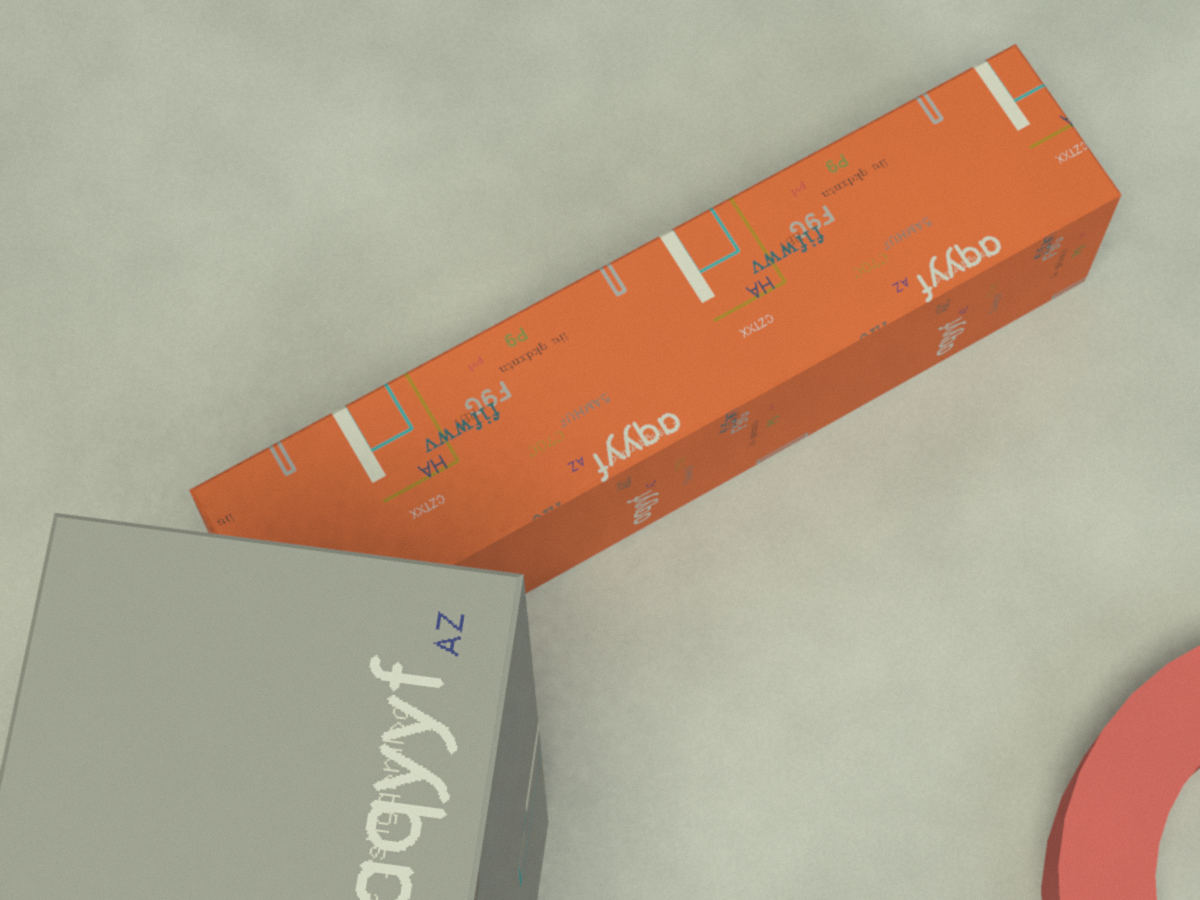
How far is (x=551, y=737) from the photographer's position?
594 mm

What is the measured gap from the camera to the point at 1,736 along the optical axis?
59.4 centimetres

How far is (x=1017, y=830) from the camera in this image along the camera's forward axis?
1.926ft

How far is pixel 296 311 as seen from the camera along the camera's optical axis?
625 millimetres

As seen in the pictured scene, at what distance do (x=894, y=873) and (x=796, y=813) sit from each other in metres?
0.024

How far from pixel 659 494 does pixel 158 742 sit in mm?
206

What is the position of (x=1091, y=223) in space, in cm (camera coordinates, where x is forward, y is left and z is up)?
(58.8, -10.3, 4.8)

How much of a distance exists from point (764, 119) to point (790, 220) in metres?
0.068

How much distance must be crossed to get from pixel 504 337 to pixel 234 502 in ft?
0.210

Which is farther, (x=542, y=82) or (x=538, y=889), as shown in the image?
(x=542, y=82)

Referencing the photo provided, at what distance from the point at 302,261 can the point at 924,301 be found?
0.476 ft

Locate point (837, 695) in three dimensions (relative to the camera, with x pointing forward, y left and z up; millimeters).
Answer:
(596, -51, -52)

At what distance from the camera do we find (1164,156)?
63.7 centimetres

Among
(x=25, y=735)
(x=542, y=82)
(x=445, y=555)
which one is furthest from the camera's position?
(x=542, y=82)

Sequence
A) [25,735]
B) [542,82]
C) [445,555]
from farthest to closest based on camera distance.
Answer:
[542,82] → [445,555] → [25,735]

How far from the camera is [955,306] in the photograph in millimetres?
588

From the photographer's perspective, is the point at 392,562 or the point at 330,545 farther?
the point at 330,545

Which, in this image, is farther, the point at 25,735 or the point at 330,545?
the point at 330,545

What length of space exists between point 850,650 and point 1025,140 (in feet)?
0.375

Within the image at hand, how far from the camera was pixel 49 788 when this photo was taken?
40.1cm

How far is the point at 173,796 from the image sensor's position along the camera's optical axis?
40.1cm

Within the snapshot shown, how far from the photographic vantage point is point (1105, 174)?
1.910 feet

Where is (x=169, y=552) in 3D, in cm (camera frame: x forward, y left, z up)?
(41.2, 6.3, -1.5)
